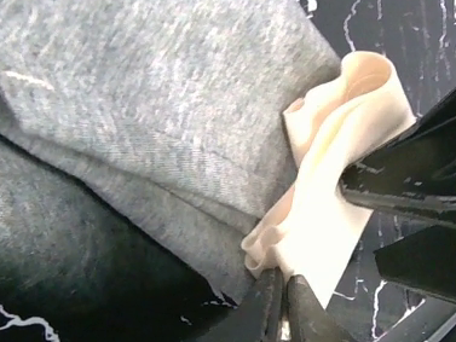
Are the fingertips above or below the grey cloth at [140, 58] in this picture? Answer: below
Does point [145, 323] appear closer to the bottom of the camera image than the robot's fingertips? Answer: yes
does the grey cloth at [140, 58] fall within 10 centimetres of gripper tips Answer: yes
